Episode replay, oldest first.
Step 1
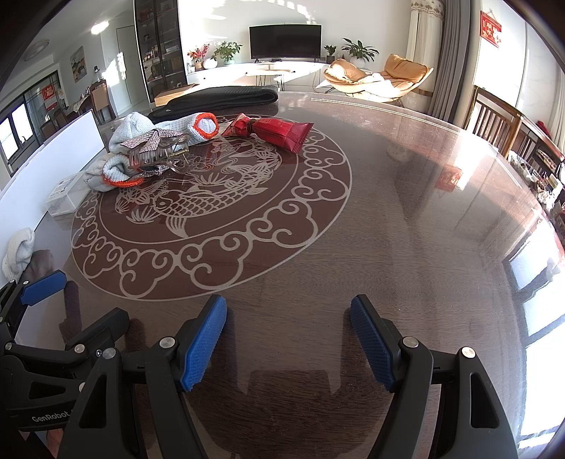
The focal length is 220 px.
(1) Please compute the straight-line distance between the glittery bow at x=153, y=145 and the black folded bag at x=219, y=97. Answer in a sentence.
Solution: Between the glittery bow at x=153, y=145 and the black folded bag at x=219, y=97, the distance is 27 cm.
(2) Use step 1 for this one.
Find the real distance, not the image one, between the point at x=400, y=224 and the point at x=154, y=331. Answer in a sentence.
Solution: A straight line from the point at x=400, y=224 to the point at x=154, y=331 would be 21 cm long.
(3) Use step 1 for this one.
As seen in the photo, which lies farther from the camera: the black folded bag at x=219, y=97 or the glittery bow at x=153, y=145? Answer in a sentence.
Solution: Of the black folded bag at x=219, y=97 and the glittery bow at x=153, y=145, the one sitting further away is the black folded bag.
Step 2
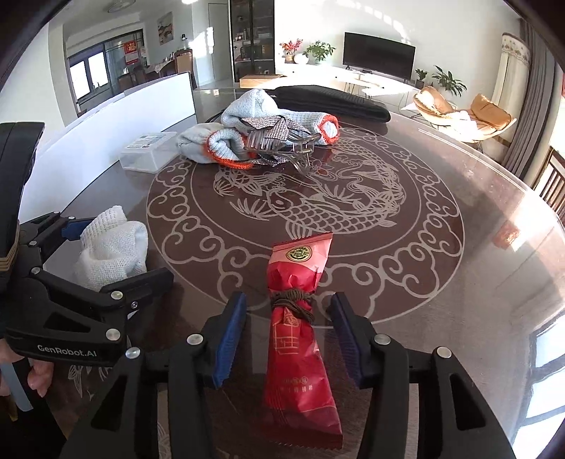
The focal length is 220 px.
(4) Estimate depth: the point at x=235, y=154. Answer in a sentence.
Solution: Looking through the camera, the point at x=235, y=154 is about 22 cm away.
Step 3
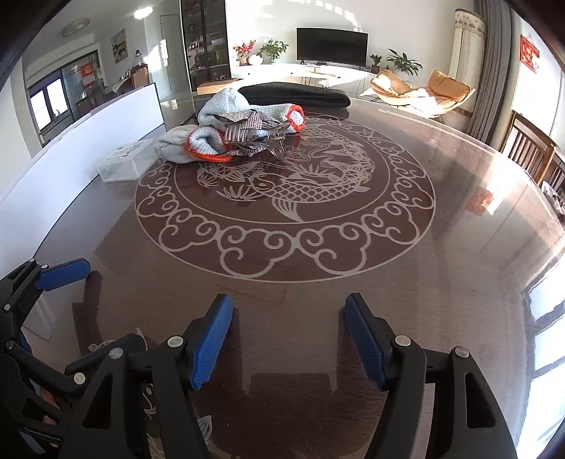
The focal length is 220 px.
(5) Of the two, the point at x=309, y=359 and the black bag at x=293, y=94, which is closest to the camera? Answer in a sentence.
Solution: The point at x=309, y=359 and the black bag at x=293, y=94 differ in depth, and the closer of them is the point at x=309, y=359.
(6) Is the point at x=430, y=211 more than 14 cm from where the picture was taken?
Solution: Yep
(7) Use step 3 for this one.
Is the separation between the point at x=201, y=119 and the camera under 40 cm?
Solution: Yep
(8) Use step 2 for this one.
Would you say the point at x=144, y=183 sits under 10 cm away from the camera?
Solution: Nope
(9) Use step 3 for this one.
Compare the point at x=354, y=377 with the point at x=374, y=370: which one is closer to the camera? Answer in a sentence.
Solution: Out of the point at x=354, y=377 and the point at x=374, y=370, closest to the camera is the point at x=374, y=370.
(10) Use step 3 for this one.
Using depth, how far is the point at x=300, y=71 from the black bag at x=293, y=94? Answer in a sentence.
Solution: A string stretched from the point at x=300, y=71 to the black bag at x=293, y=94 would measure 251 cm.
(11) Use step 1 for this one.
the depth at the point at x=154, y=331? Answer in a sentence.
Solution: In camera coordinates, the point at x=154, y=331 has a depth of 12 cm.
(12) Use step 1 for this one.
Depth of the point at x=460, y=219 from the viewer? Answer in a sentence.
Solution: The point at x=460, y=219 has a depth from the camera of 18 cm.
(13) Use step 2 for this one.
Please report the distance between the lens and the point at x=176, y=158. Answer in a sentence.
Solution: The depth of the point at x=176, y=158 is 26 cm.
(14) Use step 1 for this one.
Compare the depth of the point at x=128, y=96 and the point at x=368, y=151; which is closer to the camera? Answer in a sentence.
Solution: Of the point at x=128, y=96 and the point at x=368, y=151, nearest the camera position is the point at x=368, y=151.
